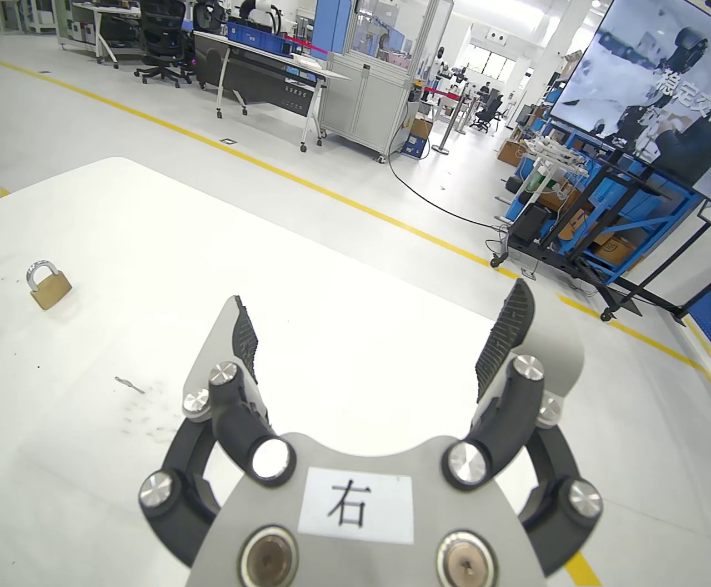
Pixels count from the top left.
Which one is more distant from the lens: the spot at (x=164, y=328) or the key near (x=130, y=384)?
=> spot at (x=164, y=328)
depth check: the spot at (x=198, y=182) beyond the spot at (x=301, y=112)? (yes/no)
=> No.
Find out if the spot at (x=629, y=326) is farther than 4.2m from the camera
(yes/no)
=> No.
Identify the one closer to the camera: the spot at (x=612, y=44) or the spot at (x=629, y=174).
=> spot at (x=612, y=44)
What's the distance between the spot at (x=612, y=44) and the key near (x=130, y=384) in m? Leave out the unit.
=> 2.40
